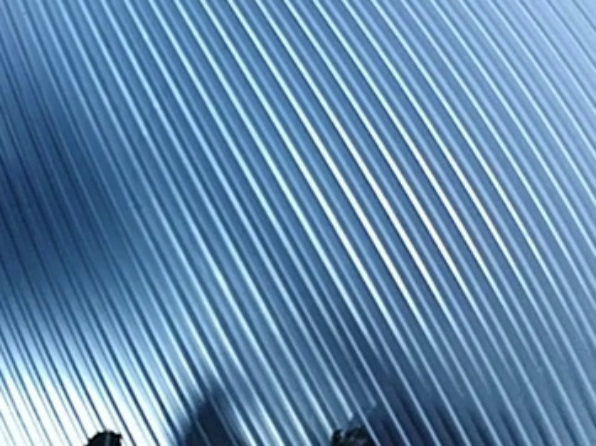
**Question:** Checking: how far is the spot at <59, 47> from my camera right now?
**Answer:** Roughly 114 millimeters from the viewpoint.

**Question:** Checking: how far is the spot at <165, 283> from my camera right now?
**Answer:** Roughly 106 millimeters from the viewpoint.

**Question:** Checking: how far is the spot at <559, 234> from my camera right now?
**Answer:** Roughly 96 millimeters from the viewpoint.

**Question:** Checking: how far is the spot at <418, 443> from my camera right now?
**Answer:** Roughly 97 millimeters from the viewpoint.

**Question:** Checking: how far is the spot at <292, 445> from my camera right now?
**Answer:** Roughly 100 millimeters from the viewpoint.

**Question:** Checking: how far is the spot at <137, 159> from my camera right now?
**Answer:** Roughly 110 millimeters from the viewpoint.

